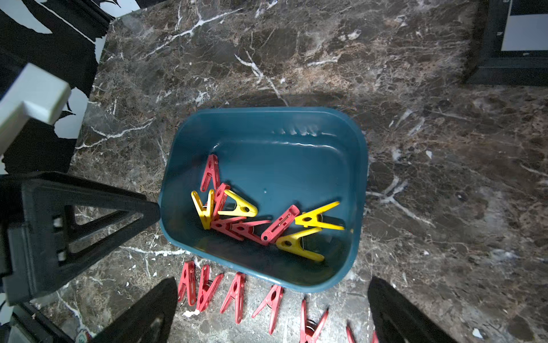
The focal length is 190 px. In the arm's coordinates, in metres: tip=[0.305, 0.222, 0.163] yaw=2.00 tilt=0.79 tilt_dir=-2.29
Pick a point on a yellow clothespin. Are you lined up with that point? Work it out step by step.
Yellow clothespin: at (288, 243)
Going straight down, the gripper lands at: (318, 253)
Gap right in the image: about -0.038 m
Gap up in the image: about 0.009 m
Image right, in the arm's axes = (cos(yaw), sin(yaw)) = (cos(2.00), sin(2.00)) = (-0.416, 0.909)
Image up, in the arm's axes = (-sin(yaw), cos(yaw)) = (-0.909, -0.416)
Move = gap right * image right + gap up * image up = -0.038 * (-0.416, 0.909) + 0.009 * (-0.909, -0.416) = (0.008, -0.038) m
Goal = tip + move = (0.305, 0.222) + (0.008, -0.038) = (0.313, 0.184) m
Length of the move = sqrt(0.008^2 + (-0.038)^2) = 0.039 m
Lined up (within 0.02 m)? 0.039 >= 0.02, so no
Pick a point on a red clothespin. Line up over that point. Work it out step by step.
Red clothespin: at (274, 295)
Going straight down, the gripper lands at: (318, 253)
Gap right in the image: about -0.057 m
Gap up in the image: about -0.051 m
Image right, in the arm's axes = (cos(yaw), sin(yaw)) = (cos(2.00), sin(2.00)) = (-0.416, 0.909)
Image up, in the arm's axes = (-sin(yaw), cos(yaw)) = (-0.909, -0.416)
Move = gap right * image right + gap up * image up = -0.057 * (-0.416, 0.909) + (-0.051) * (-0.909, -0.416) = (0.070, -0.031) m
Goal = tip + move = (0.305, 0.222) + (0.070, -0.031) = (0.375, 0.191) m
Length of the move = sqrt(0.070^2 + (-0.031)^2) = 0.077 m
Already lined up (within 0.02 m)? 0.077 >= 0.02, so no
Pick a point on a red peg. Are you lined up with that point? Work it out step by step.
Red peg: at (187, 282)
Going straight down, the gripper lands at: (318, 253)
Gap right in the image: about -0.193 m
Gap up in the image: about -0.048 m
Image right, in the arm's axes = (cos(yaw), sin(yaw)) = (cos(2.00), sin(2.00)) = (-0.416, 0.909)
Image up, in the arm's axes = (-sin(yaw), cos(yaw)) = (-0.909, -0.416)
Move = gap right * image right + gap up * image up = -0.193 * (-0.416, 0.909) + (-0.048) * (-0.909, -0.416) = (0.124, -0.155) m
Goal = tip + move = (0.305, 0.222) + (0.124, -0.155) = (0.429, 0.067) m
Length of the move = sqrt(0.124^2 + (-0.155)^2) = 0.198 m
Lined up (within 0.02 m)? 0.198 >= 0.02, so no
